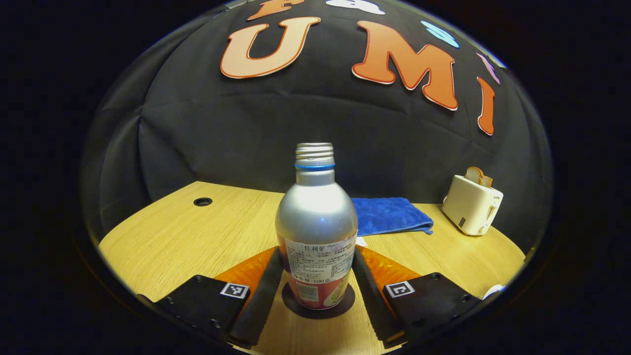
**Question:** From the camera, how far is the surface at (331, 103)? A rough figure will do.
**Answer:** 33 cm.

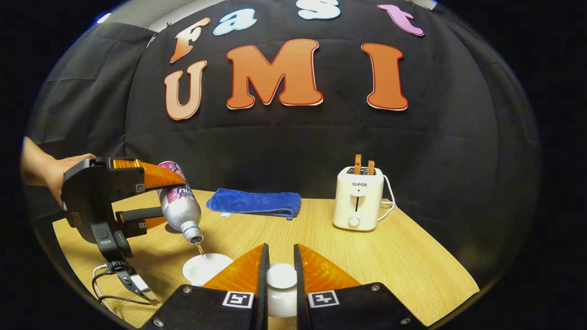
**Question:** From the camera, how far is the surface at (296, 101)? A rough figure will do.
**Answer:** 56 cm.

